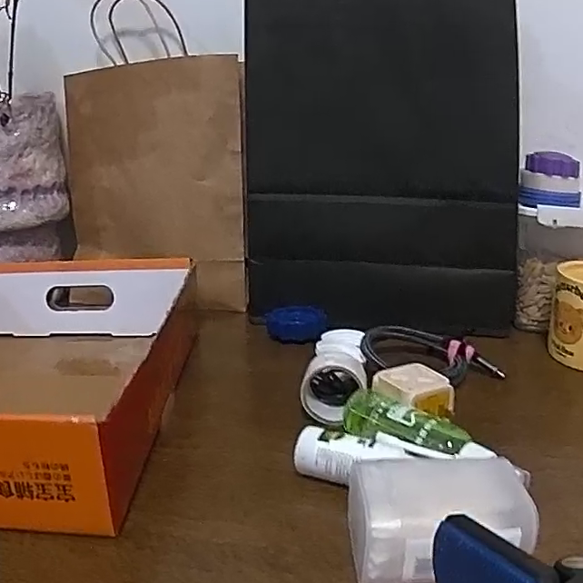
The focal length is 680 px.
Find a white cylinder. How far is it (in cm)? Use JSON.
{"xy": [331, 380], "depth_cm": 47.5}
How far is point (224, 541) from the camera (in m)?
0.349
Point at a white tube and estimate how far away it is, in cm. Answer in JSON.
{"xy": [328, 454], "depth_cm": 38.6}
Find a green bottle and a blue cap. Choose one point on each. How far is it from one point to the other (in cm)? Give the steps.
Green bottle: at (406, 422), depth ≈ 40.4 cm
Blue cap: at (291, 324), depth ≈ 61.2 cm
Difference across the image ≈ 8.6 cm
Depth difference = 61.2 − 40.4 = 20.8 cm
Total distance = √(difference across the image² + depth difference²) = √(8.6² + 20.8²) = 22.5 cm
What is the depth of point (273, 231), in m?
0.643
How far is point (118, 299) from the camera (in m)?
0.646
